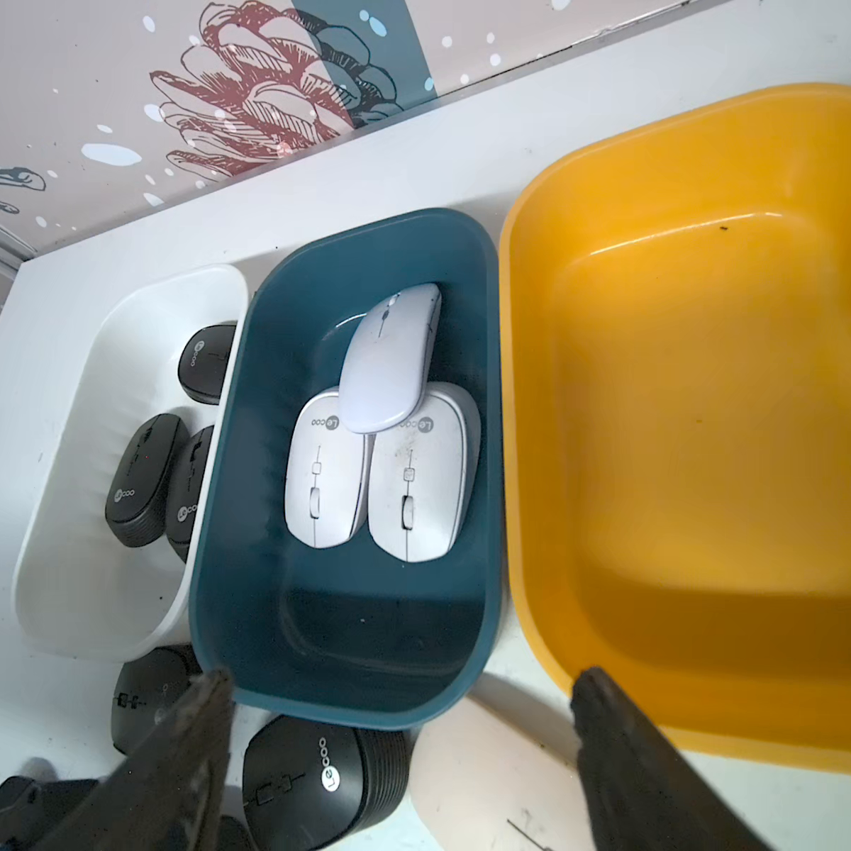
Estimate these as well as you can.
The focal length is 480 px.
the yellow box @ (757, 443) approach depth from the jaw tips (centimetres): 13
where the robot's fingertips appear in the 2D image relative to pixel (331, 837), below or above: above
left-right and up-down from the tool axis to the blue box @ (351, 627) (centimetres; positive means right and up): -3, -13
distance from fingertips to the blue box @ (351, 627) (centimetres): 19
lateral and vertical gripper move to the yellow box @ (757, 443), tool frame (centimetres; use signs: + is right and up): 16, -2
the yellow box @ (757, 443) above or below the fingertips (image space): above
